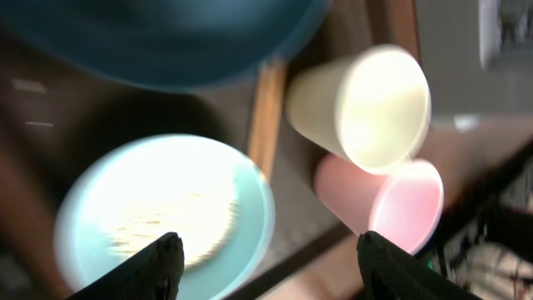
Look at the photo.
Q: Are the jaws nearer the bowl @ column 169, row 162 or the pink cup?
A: bowl
